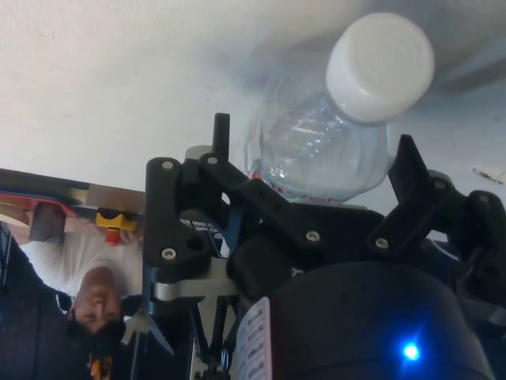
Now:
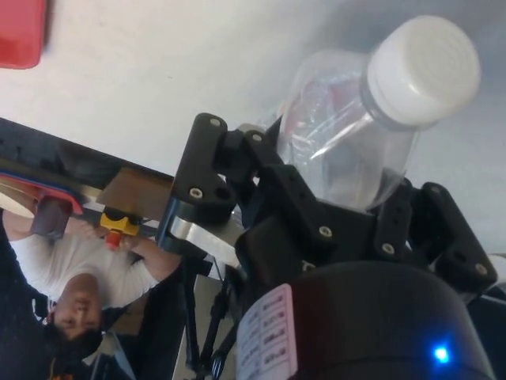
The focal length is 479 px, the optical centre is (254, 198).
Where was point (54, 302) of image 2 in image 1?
[73, 298]
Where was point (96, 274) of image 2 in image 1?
[110, 266]
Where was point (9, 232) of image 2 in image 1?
[16, 237]
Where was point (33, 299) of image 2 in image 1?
[56, 295]
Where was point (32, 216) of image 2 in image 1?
[25, 225]
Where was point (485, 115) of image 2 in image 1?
[421, 125]
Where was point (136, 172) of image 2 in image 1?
hidden
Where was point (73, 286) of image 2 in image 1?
[89, 280]
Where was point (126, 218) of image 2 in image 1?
[121, 216]
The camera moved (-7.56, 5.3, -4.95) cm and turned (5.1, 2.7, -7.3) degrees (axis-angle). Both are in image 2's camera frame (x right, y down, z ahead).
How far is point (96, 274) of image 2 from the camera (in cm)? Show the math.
Same point in image 1: (110, 266)
Lens distortion: small
Corrected for the turn = (110, 266) rotated by (-5.1, -2.7, 7.3) degrees = (72, 290)
Disparity in x = 72 - 96 = -24 px
Pixels from centre = 72 - 254 = -182 px
Depth = (focal length * move right - pixels from centre * move ahead) / disparity = (479 * (-7.56) - (-182) * (-4.95)) / (-24) = (-3621.24 - 900.9) / (-24) = -4522.14 / (-24) = 188.4 cm
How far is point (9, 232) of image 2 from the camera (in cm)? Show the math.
Same point in image 1: (16, 237)
Lens distortion: small
Corrected for the turn = (16, 237) rotated by (-5.1, -2.7, 7.3) degrees = (-21, 249)
Disparity in x = -21 - 9 = -30 px
Pixels from centre = -21 - 254 = -275 px
Depth = (focal length * move right - pixels from centre * move ahead) / disparity = (479 * (-7.56) - (-275) * (-4.95)) / (-30) = (-3621.24 - 1361.25) / (-30) = -4982.49 / (-30) = 166.1 cm
